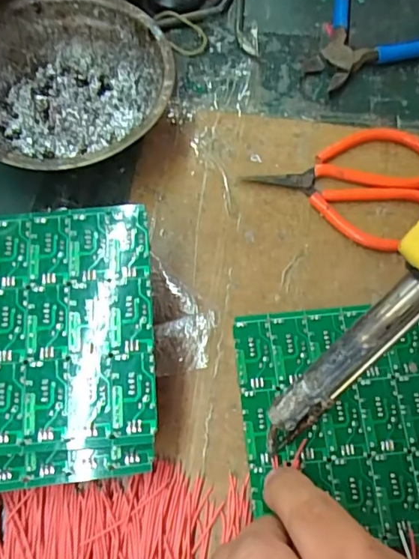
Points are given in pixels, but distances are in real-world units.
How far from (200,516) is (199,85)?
268mm

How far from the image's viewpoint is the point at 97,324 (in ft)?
0.738

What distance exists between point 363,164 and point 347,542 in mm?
223

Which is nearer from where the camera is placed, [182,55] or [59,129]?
[59,129]

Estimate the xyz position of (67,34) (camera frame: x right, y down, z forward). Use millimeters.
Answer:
(-93, -160, 328)

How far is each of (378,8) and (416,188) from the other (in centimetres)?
15.5

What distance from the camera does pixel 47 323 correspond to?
0.226 metres

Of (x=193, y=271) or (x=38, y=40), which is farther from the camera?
(x=38, y=40)

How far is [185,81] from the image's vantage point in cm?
33.6

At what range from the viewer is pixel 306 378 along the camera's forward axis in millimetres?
200

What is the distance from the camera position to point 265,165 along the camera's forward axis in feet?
1.003

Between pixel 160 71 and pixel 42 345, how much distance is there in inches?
7.10

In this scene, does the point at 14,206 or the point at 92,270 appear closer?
the point at 92,270

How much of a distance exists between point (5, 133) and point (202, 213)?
0.132 metres

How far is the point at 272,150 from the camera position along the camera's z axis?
30.9cm

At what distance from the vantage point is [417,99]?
0.328 m

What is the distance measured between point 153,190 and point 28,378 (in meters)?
0.137

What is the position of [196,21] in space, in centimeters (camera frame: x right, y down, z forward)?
(-0.9, -18.1, 35.2)

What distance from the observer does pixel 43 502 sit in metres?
0.228

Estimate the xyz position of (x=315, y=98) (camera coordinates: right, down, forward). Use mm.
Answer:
(71, -120, 330)

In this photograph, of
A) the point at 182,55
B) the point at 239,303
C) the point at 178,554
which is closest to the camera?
the point at 178,554

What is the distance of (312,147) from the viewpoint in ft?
1.019

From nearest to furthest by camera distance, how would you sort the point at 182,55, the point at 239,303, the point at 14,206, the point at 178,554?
the point at 178,554, the point at 239,303, the point at 14,206, the point at 182,55
